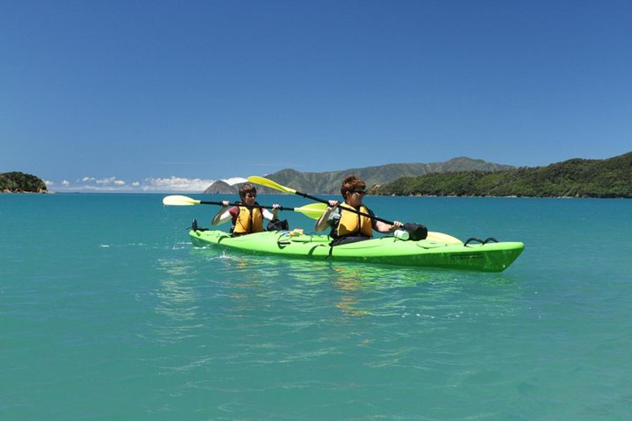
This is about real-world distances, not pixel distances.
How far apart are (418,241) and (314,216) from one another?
5612 millimetres

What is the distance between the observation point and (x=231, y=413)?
14.4 feet

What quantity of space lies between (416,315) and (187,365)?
3.75 m

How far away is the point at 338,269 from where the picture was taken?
41.3ft

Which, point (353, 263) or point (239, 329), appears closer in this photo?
point (239, 329)

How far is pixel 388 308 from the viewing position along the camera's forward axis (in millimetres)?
8445

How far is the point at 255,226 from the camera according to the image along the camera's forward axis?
54.9 feet

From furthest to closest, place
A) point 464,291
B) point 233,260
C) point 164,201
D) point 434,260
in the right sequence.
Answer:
point 164,201 > point 233,260 > point 434,260 > point 464,291

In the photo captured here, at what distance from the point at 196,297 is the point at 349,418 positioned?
5.72 metres

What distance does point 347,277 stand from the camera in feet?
37.8

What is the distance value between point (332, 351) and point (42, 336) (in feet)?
12.5

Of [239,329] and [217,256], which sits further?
[217,256]

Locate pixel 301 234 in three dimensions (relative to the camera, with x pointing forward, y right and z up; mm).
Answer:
(15414, -432, -730)

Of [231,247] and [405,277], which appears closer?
[405,277]

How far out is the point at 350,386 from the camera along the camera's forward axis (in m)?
5.02

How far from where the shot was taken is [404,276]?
11578 mm

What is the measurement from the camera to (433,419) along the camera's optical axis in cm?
432

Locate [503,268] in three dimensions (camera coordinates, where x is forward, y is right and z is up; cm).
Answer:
(1166, 422, -131)

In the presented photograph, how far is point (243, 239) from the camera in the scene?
16.1 meters

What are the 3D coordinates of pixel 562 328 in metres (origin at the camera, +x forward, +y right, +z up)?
(7.24, 3.45, -1.66)

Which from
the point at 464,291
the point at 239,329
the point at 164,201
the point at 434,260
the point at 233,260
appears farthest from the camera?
the point at 164,201

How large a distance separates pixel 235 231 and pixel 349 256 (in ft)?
17.0

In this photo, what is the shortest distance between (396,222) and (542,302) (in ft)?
14.2
